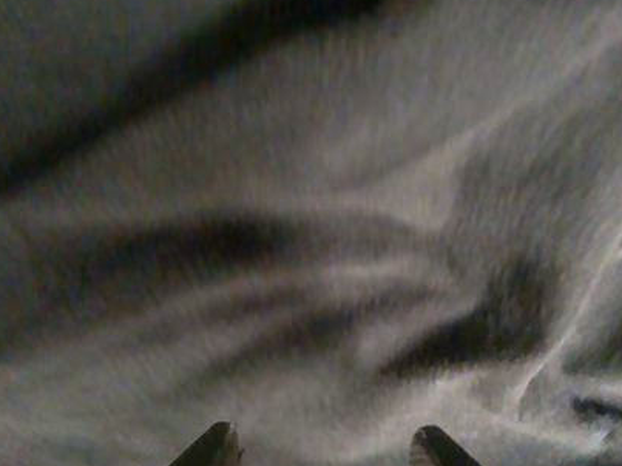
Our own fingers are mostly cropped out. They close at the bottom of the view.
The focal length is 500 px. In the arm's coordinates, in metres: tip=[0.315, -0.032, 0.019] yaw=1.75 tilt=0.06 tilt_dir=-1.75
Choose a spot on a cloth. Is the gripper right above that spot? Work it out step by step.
Cloth: at (440, 207)
Spot straight below the gripper: (331, 366)
Gap right in the image ≈ 0.021 m
Gap up in the image ≈ 0.040 m
Image right, in the arm's axes = (cos(yaw), sin(yaw)) = (cos(1.75), sin(1.75)) = (-0.178, 0.984)
Image up, in the arm's axes = (-sin(yaw), cos(yaw)) = (-0.984, -0.178)
Move = gap right × image right + gap up × image up = 0.021 × (-0.178, 0.984) + 0.040 × (-0.984, -0.178) = (-0.043, 0.014) m
Target = tip + move = (0.315, -0.032) + (-0.043, 0.014) = (0.272, -0.018) m
Distance to move = √((-0.043)² + 0.014²) = 0.045 m
Lined up (within 0.02 m)? 0.045 ≥ 0.02, so no
